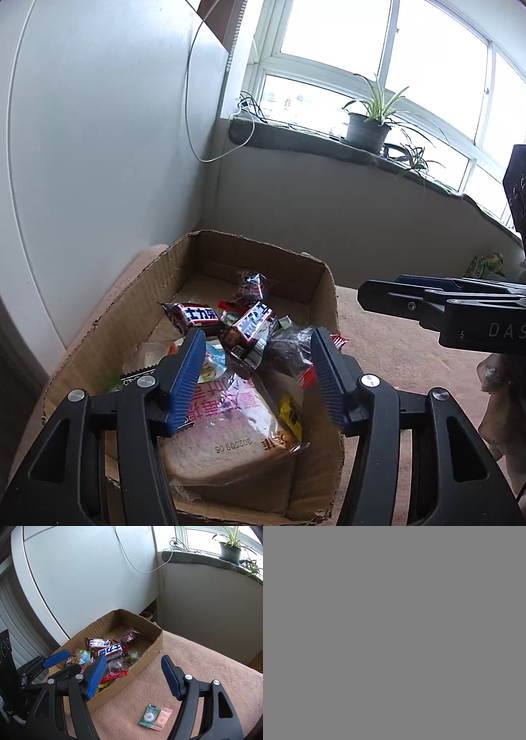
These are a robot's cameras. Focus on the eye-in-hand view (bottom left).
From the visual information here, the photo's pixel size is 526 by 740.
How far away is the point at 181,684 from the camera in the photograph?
6.7 centimetres

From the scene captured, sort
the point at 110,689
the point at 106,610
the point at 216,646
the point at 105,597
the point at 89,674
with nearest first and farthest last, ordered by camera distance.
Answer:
the point at 89,674 < the point at 110,689 < the point at 105,597 < the point at 106,610 < the point at 216,646

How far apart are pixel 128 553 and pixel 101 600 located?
24.6cm

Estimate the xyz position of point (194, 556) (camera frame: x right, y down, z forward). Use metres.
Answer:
(0.330, -0.398, 0.356)

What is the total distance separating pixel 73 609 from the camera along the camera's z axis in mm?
285

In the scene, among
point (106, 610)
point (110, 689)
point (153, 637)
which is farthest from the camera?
point (106, 610)

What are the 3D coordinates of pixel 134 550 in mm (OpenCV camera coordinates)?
(10, -374, 363)

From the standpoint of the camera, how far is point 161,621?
86.1 centimetres

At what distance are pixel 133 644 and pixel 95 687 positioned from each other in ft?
0.645

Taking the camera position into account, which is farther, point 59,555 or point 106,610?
point 106,610

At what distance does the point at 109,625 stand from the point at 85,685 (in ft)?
0.820

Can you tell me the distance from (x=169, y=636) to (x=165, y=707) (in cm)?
17.8

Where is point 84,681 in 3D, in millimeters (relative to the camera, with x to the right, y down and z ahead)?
(-39, 40, 72)

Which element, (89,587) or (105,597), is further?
(105,597)

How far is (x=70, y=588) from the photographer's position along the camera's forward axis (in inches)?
9.82

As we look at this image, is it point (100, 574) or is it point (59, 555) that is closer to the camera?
point (59, 555)

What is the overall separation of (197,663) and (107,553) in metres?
0.438

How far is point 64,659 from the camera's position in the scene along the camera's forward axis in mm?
161

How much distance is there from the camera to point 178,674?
0.079 m

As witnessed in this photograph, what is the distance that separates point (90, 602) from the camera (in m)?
0.328

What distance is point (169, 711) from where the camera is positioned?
14.5 centimetres

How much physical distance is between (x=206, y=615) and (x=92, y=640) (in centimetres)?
65.3

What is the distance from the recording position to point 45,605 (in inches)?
8.01
